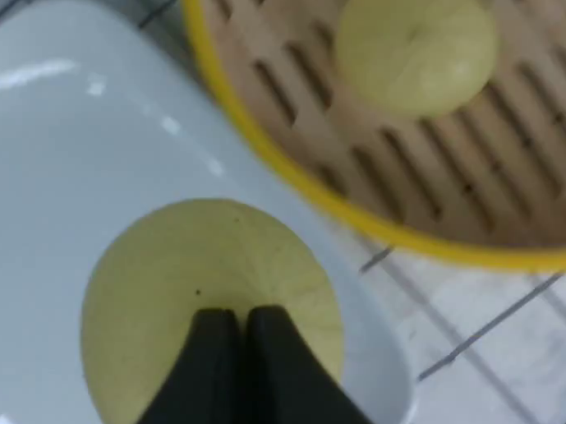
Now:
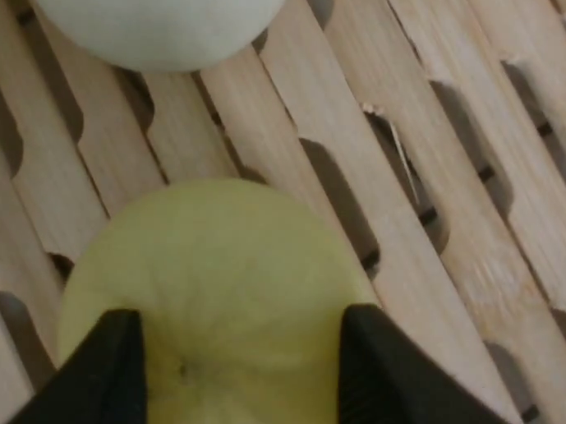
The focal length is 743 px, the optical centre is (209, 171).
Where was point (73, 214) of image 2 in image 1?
[317, 4]
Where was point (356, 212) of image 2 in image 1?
out of view
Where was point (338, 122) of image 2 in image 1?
out of view
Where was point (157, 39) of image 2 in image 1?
out of view
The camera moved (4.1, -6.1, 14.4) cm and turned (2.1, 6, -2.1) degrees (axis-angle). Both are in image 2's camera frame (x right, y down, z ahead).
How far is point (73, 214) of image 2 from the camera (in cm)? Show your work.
Same point in image 1: (317, 4)
Lens distortion: small
With the camera's turn undone = (317, 4) rotated by (-2.1, -6, 2.1) degrees = (243, 36)
Parallax in y = 36 - 214 = -178 px
Pixels from centre = 36 - 171 = -135 px
Depth = (focal length * move down - pixels from centre * move ahead) / parallax = (743 * (-6.1) - (-135) * 14.4) / (-178) = (-4532.3 - (-1944)) / (-178) = -2588.3 / (-178) = 14.5 cm
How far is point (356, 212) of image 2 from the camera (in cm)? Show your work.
Same point in image 1: out of view, so can't triangulate
Depth by eye ≈ 14.7 cm
